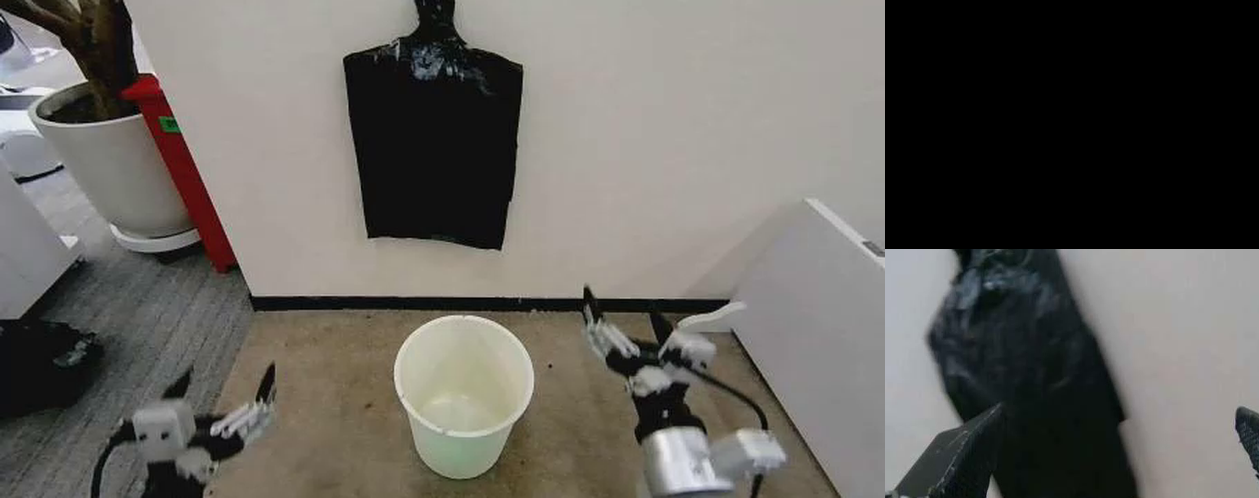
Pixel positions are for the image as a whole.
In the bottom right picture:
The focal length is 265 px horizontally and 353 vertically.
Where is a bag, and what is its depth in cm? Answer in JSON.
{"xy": [1028, 397], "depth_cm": 52.1}
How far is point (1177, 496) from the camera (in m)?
0.56
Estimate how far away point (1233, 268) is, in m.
0.44
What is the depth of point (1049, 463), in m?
0.55
